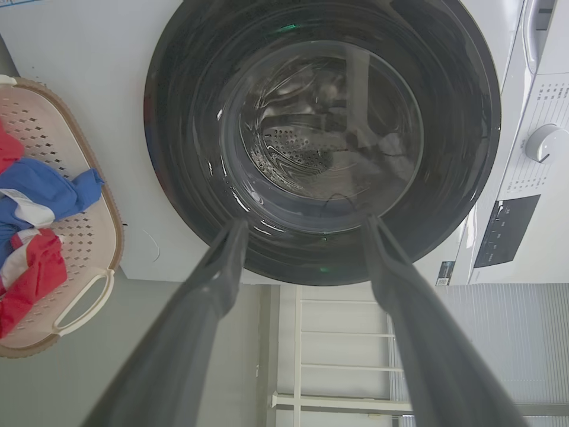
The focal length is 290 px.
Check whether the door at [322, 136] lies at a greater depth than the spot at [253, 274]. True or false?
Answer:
False.
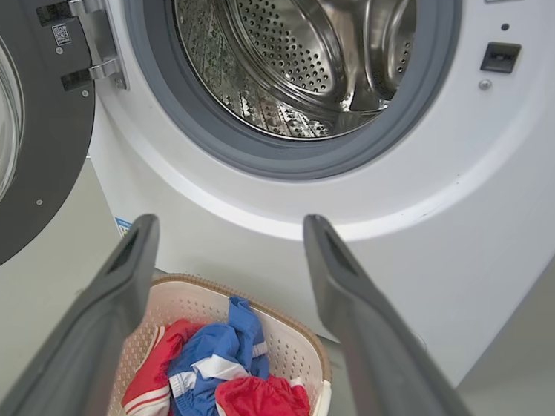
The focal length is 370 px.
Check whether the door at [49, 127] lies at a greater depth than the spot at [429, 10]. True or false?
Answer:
True.
